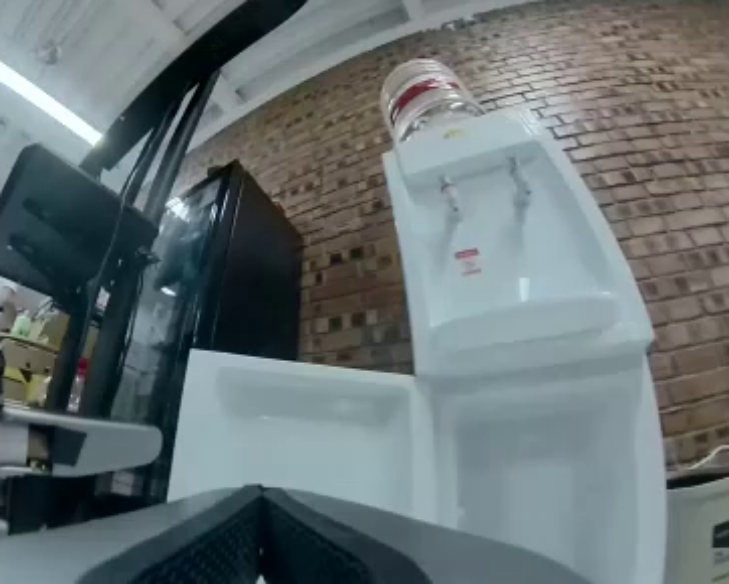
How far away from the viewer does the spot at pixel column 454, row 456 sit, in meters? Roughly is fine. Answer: roughly 0.32 meters
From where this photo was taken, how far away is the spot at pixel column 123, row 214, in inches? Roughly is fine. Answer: roughly 14 inches
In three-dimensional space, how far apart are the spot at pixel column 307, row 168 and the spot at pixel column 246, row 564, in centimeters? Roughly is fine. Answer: roughly 142 centimeters
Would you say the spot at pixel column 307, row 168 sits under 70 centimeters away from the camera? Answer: no
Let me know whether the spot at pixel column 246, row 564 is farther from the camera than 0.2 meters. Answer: no
